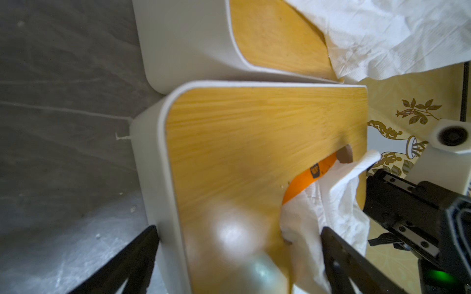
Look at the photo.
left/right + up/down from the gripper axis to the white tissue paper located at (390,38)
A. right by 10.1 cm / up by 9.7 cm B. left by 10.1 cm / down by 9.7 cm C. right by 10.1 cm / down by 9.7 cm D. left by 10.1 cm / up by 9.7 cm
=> A. right by 10.1 cm / up by 9.7 cm
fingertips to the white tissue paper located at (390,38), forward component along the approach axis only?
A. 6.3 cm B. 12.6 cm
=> A. 6.3 cm
